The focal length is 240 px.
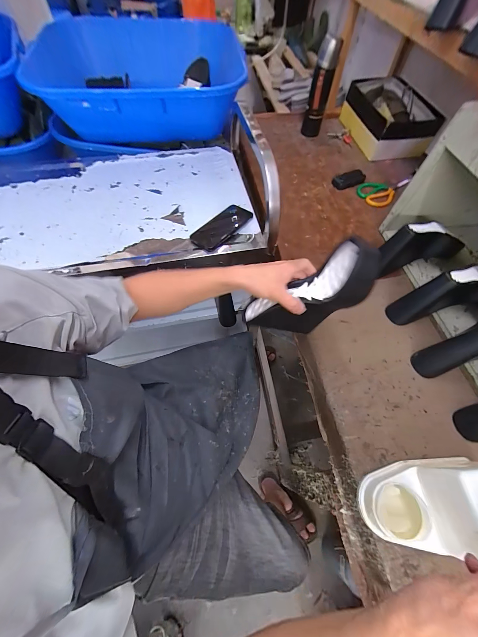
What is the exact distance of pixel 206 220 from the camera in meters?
0.609

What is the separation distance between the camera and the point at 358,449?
0.410m

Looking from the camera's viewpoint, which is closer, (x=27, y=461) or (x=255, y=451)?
(x=27, y=461)

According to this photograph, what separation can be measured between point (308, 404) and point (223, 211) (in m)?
0.893

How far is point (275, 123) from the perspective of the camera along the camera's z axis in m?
0.924

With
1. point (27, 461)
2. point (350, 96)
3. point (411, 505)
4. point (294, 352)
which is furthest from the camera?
point (294, 352)

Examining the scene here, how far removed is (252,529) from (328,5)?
1935 millimetres

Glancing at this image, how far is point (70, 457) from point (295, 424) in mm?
1006

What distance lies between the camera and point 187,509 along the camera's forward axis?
0.415 metres

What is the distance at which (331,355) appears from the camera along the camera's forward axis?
483 mm

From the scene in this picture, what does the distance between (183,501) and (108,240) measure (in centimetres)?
56.9

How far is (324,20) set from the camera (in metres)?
1.092

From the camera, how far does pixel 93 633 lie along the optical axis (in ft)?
0.627

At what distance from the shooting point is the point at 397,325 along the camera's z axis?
52.5cm

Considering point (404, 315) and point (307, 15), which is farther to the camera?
point (307, 15)

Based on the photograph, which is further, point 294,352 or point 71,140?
point 294,352

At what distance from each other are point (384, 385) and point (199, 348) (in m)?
0.434

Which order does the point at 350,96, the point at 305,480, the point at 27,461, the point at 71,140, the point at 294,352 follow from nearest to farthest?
1. the point at 27,461
2. the point at 305,480
3. the point at 71,140
4. the point at 350,96
5. the point at 294,352

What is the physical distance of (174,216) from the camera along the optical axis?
63.1 cm

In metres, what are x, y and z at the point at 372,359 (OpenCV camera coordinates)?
(0.270, 0.084, 0.486)

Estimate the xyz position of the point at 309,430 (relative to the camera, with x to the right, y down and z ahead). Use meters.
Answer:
(0.305, 0.490, 1.049)

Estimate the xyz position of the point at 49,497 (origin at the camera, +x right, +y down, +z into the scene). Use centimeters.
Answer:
(-15.0, 14.2, 19.1)

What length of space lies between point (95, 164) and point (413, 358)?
3.244ft
